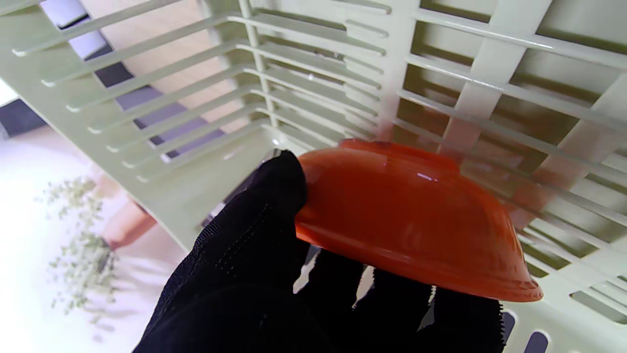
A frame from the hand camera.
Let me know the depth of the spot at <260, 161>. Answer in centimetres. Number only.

29.1

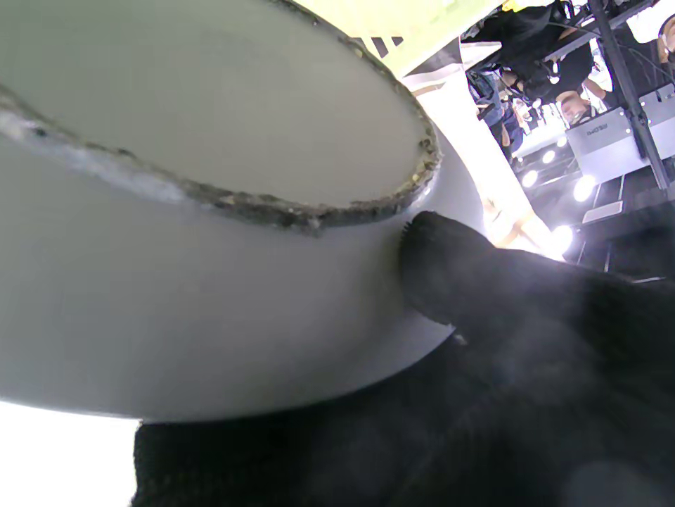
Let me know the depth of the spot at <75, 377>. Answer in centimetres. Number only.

7.0

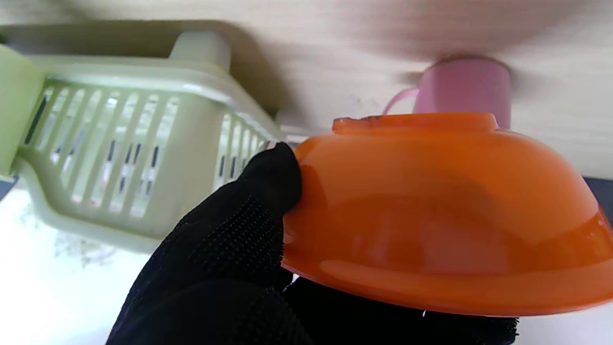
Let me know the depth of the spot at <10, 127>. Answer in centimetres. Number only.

22.7

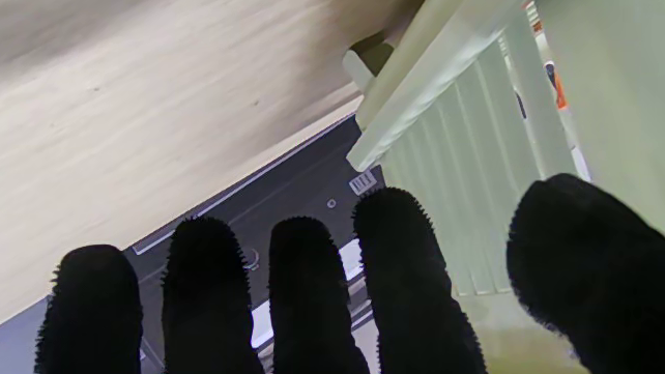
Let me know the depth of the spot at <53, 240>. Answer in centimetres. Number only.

34.2

